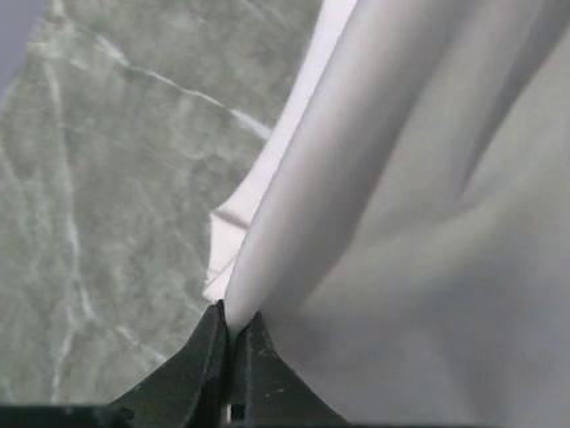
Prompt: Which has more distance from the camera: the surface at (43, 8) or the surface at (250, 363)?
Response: the surface at (43, 8)

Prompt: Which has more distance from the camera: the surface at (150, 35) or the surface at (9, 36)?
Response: the surface at (9, 36)

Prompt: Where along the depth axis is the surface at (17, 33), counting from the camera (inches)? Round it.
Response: 13 inches

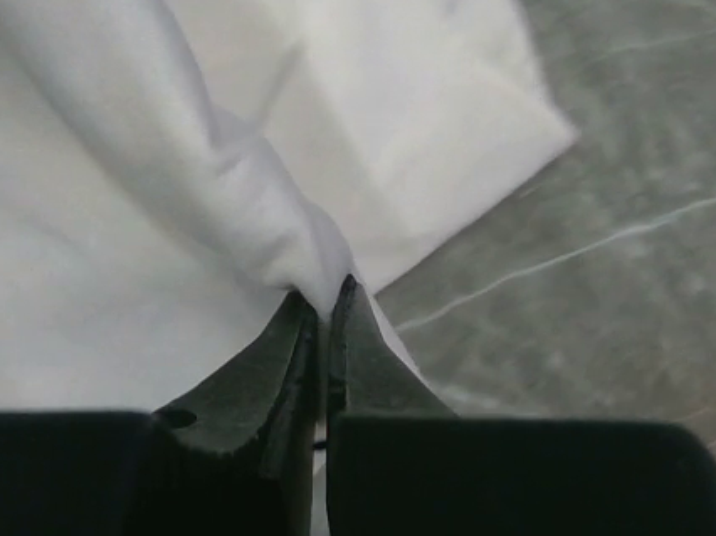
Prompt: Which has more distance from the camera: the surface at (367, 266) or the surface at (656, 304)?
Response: the surface at (656, 304)

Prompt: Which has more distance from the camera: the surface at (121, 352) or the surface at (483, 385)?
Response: the surface at (483, 385)

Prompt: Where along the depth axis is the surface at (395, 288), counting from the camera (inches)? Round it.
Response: 10 inches

